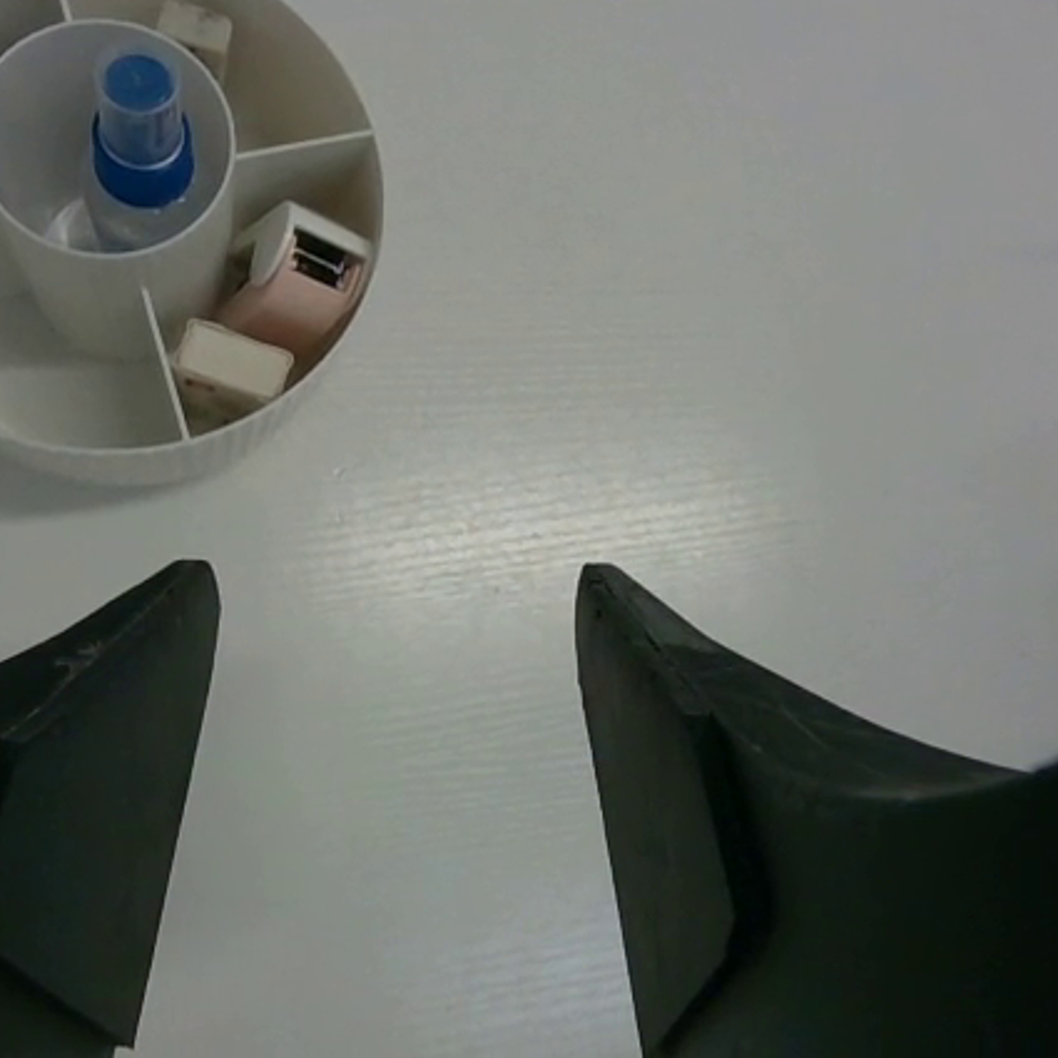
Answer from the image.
Prompt: is the small blue-capped bottle thinner than 0.01 meters across
Response: No

Prompt: I'd like the distance from the camera to the small white eraser at [205, 31].
Response: About 0.282 meters.

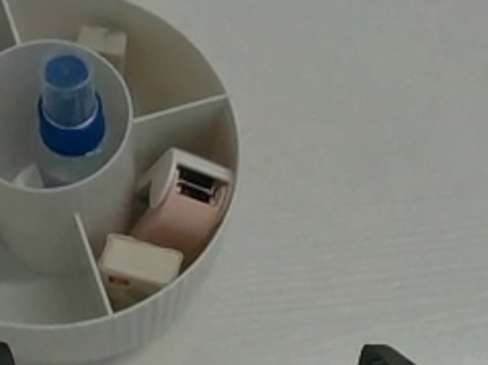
Prompt: I'd like the distance from the camera to the small blue-capped bottle.
Response: About 0.271 meters.

